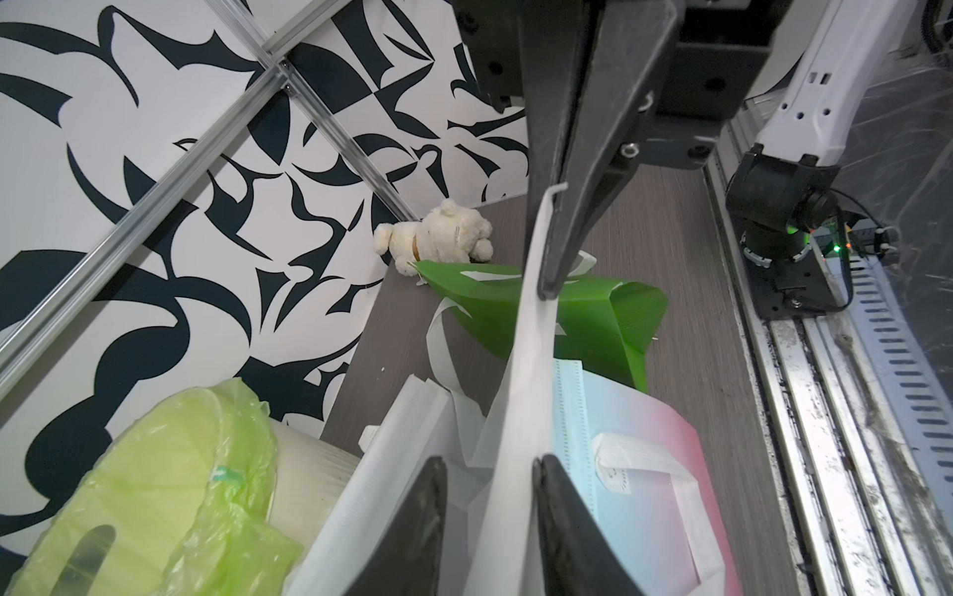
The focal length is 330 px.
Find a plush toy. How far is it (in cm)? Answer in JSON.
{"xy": [451, 234], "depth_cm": 61.6}
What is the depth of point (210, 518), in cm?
24.7
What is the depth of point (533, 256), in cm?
10.2
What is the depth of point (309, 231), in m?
0.736
